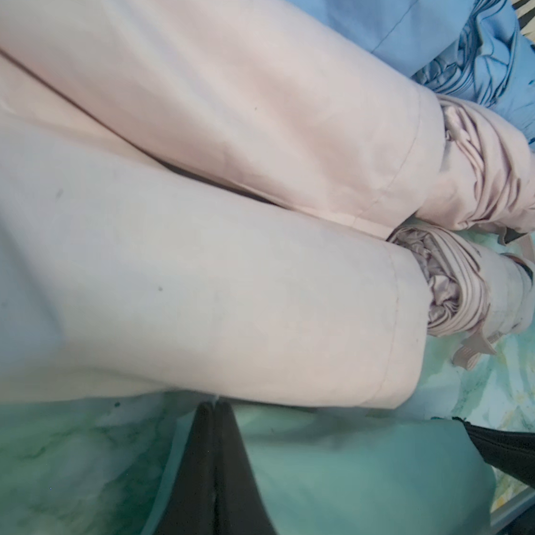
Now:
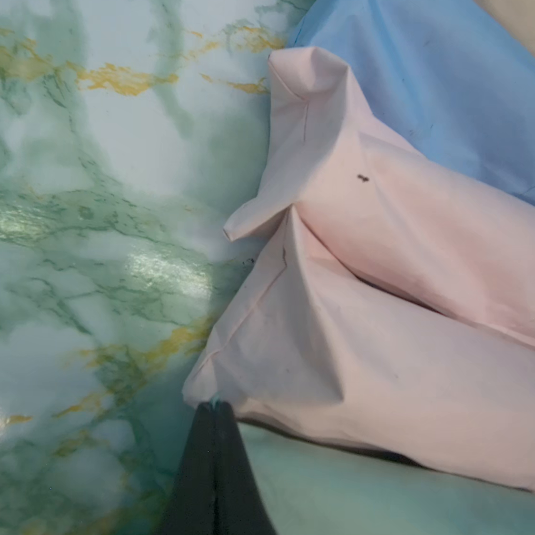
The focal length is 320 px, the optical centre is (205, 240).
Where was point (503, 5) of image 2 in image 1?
out of view
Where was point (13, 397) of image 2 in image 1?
out of view
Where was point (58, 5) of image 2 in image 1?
out of view
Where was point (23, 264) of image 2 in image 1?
out of view
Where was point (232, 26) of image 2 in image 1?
out of view
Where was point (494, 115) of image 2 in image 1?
out of view
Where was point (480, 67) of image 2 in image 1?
out of view
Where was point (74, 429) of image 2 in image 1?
out of view
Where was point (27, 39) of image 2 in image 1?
out of view
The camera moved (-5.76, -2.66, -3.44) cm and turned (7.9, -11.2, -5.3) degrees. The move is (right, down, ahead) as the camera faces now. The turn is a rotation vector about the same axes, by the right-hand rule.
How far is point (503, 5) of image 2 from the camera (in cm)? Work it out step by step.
In image 1: out of view, so can't triangulate
Depth ≈ 14.7 cm
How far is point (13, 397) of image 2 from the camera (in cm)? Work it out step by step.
In image 1: out of view, so can't triangulate
Depth ≈ 10.5 cm
